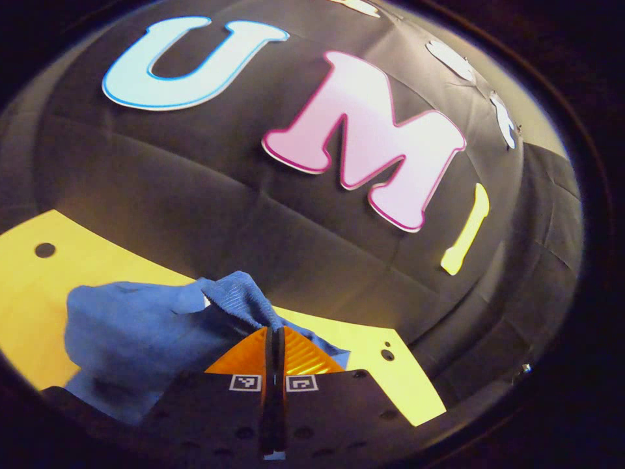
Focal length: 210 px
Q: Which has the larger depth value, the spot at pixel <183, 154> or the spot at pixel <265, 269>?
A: The spot at pixel <265, 269>.
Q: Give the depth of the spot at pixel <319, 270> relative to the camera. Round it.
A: Approx. 42 cm.
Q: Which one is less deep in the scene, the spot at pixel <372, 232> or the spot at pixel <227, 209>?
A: The spot at pixel <227, 209>.
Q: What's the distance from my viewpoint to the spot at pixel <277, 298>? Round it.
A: Approx. 43 cm.
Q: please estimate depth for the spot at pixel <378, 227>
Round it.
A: Approx. 40 cm.
